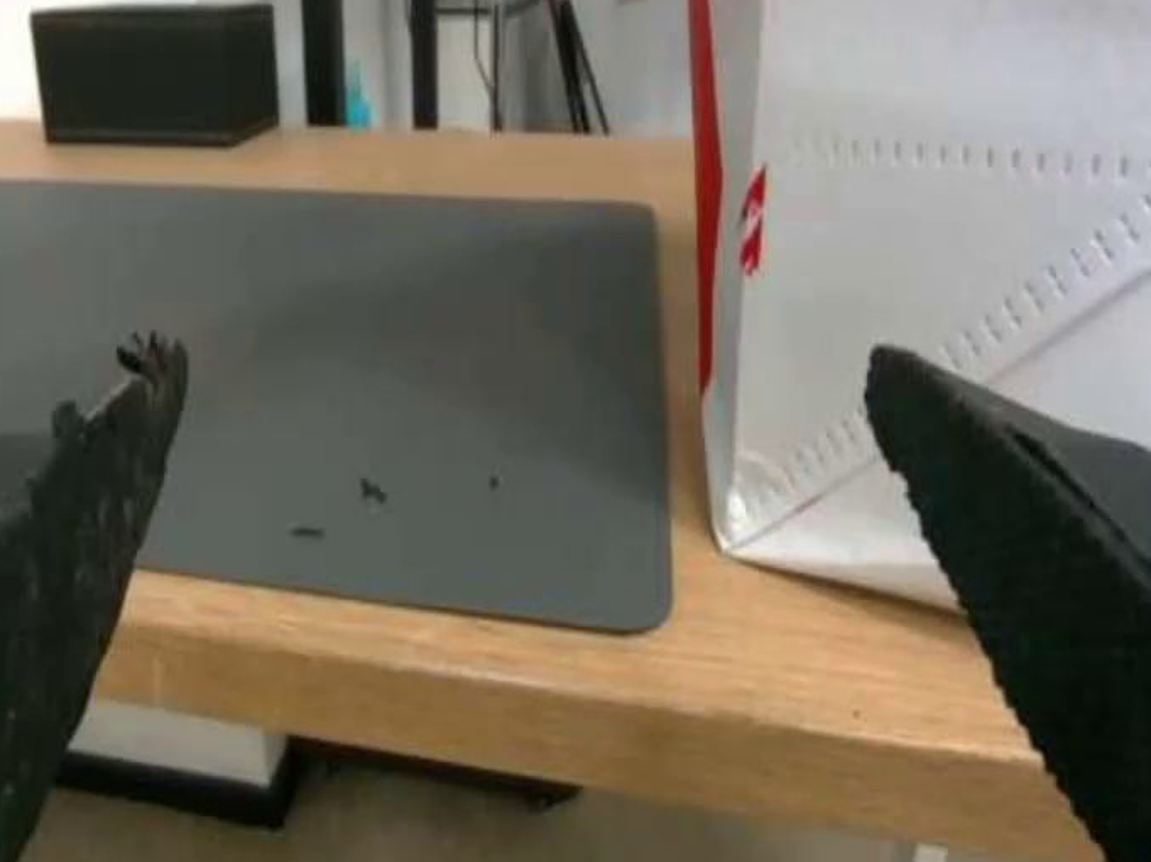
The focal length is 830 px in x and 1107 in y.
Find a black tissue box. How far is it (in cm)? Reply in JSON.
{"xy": [159, 76], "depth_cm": 78.1}
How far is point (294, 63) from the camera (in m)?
1.12
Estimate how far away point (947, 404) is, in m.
0.11
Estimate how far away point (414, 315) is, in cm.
43.8
